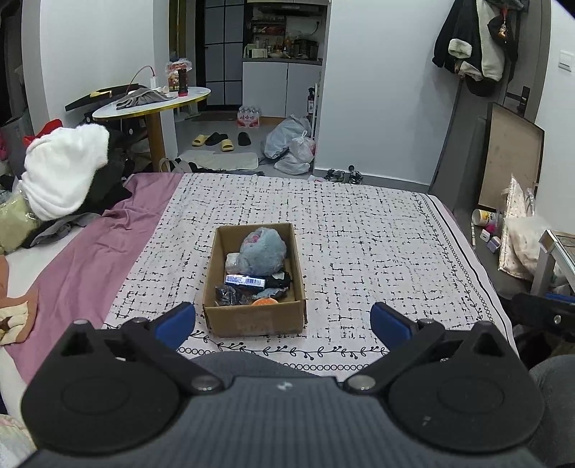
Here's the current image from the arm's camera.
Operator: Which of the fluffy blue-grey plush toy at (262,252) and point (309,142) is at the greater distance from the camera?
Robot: point (309,142)
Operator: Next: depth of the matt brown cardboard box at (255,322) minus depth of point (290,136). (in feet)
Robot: -4.8 ft
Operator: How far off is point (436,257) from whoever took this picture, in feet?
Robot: 2.1 ft
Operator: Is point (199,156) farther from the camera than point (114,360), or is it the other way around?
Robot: point (199,156)
